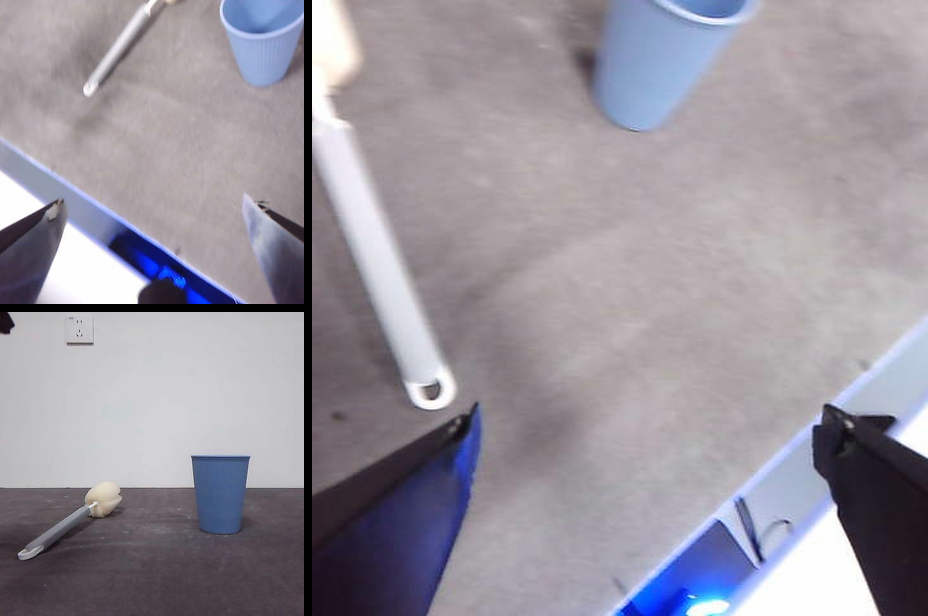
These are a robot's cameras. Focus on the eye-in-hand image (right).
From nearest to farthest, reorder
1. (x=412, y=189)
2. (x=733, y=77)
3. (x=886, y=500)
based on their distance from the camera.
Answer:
(x=886, y=500)
(x=412, y=189)
(x=733, y=77)

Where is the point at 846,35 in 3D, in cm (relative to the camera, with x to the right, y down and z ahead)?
(21.6, -26.0, 54.9)

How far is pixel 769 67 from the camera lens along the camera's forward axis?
1.618 ft

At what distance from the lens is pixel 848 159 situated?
47.4cm

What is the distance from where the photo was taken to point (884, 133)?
1.654 ft

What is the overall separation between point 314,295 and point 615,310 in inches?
6.20

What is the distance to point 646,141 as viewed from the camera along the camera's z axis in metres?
0.416

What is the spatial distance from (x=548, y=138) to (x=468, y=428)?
0.301 meters

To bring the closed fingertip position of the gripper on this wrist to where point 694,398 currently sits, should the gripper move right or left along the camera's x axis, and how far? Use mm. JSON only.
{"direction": "right", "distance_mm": 37}

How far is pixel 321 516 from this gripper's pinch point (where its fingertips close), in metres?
0.067

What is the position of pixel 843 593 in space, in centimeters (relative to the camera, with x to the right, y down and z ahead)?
(12.7, 16.2, 32.5)

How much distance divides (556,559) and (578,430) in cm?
6.3

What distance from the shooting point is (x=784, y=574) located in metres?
0.323

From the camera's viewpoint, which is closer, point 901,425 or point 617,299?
point 617,299

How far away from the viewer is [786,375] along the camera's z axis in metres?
0.368

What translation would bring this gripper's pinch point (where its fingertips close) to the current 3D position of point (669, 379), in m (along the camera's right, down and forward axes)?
(0.022, 0.015, 0.208)

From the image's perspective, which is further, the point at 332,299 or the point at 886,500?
the point at 332,299

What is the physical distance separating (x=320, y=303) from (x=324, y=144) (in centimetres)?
8.4

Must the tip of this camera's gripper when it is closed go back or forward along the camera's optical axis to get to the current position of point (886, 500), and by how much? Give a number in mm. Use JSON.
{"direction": "back", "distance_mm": 32}

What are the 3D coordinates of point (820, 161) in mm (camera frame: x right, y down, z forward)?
(162, -118, 463)

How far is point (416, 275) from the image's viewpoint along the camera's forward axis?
1.056ft

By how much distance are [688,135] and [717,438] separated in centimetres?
22.5

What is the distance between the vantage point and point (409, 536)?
0.101 metres

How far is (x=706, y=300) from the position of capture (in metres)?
0.372

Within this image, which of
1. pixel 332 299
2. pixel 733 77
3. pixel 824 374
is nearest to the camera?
pixel 332 299

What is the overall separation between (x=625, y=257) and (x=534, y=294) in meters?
0.065

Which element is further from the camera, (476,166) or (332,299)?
(476,166)
